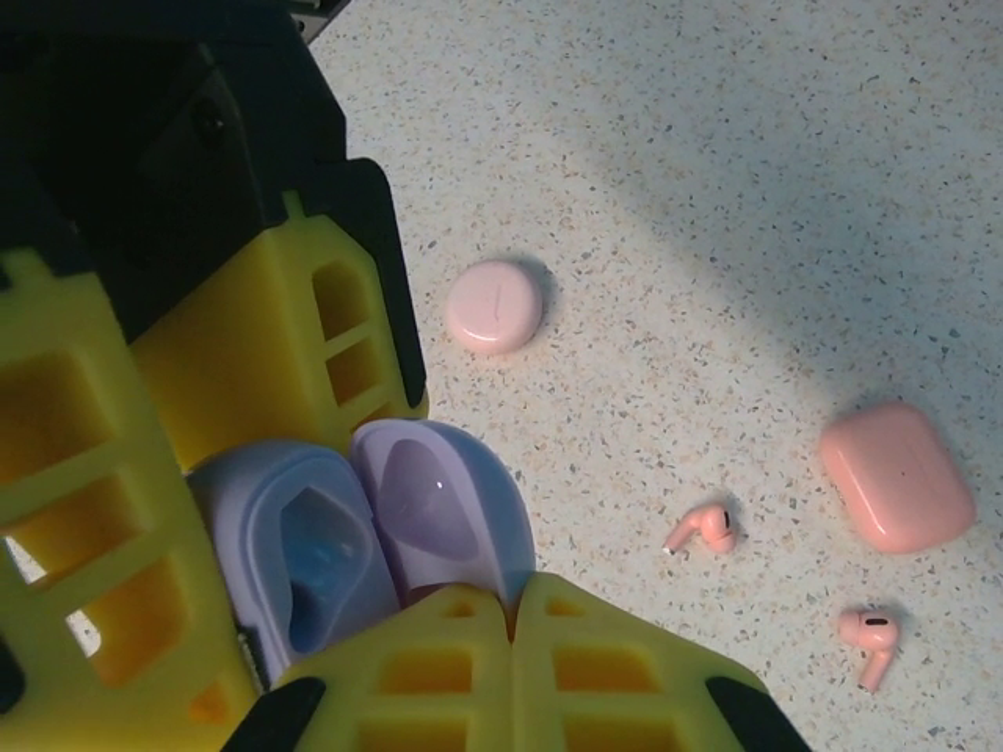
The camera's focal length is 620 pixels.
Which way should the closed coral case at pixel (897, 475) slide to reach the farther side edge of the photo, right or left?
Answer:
left
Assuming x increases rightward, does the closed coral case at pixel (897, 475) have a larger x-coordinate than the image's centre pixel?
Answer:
yes
